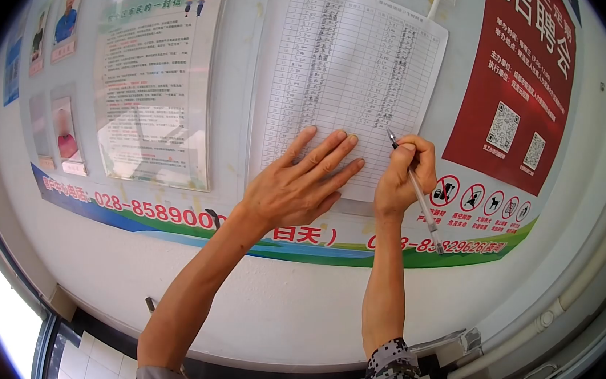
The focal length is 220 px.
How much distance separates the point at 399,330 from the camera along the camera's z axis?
11.42 inches

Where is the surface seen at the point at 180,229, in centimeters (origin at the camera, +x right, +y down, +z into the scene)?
(-22.2, 7.0, 35.4)

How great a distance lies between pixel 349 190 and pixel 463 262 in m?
0.415

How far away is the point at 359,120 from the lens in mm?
254

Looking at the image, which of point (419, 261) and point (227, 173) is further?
point (419, 261)

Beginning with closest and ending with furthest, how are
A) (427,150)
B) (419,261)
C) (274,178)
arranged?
(427,150), (274,178), (419,261)

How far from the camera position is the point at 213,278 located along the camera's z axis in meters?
0.236

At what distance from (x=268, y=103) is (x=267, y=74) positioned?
0.114 ft

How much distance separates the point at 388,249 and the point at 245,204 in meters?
0.206

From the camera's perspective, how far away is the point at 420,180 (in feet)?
0.740

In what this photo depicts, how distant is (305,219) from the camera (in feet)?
0.970

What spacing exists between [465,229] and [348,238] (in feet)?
0.863

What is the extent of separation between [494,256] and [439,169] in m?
0.432

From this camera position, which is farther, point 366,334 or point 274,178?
point 366,334

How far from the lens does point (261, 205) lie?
0.285 metres

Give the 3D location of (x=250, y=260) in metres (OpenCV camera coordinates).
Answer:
(-0.104, 0.140, 0.414)

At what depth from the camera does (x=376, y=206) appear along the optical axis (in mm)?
273

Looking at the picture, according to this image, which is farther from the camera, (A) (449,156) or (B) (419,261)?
(B) (419,261)

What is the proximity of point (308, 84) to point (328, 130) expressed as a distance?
0.202 feet

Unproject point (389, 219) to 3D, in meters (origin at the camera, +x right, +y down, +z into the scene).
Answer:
(0.112, 0.039, 0.272)

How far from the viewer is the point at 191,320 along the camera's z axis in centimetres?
20.7

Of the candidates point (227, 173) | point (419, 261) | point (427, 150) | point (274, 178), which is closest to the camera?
point (427, 150)

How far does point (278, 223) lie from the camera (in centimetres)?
29.6
